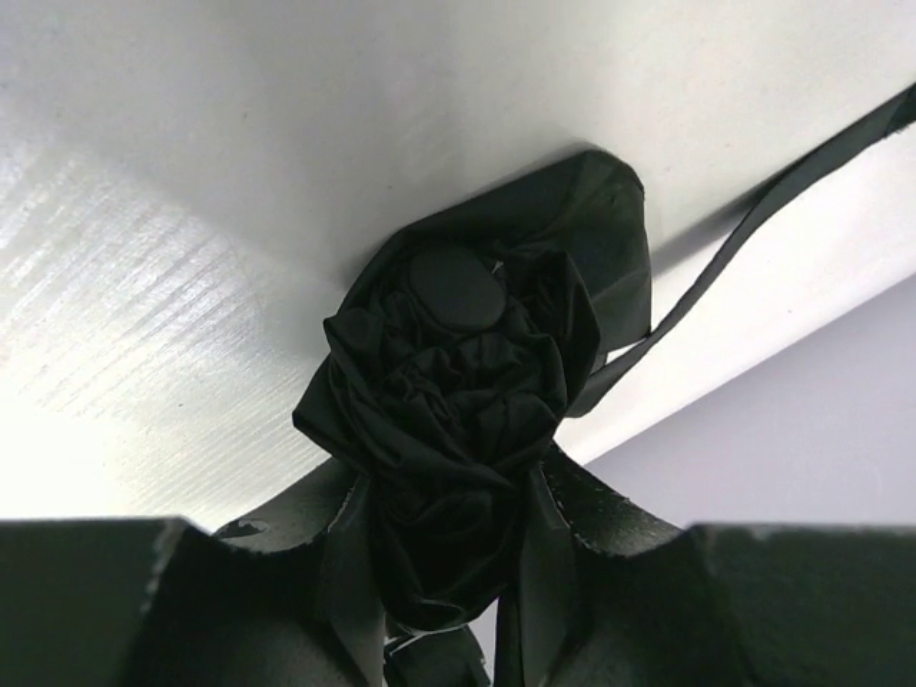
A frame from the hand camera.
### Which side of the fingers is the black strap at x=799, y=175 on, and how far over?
right: 9.4 cm

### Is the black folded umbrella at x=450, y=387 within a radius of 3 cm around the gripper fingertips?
nope

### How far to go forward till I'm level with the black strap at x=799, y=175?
roughly 5.3 cm

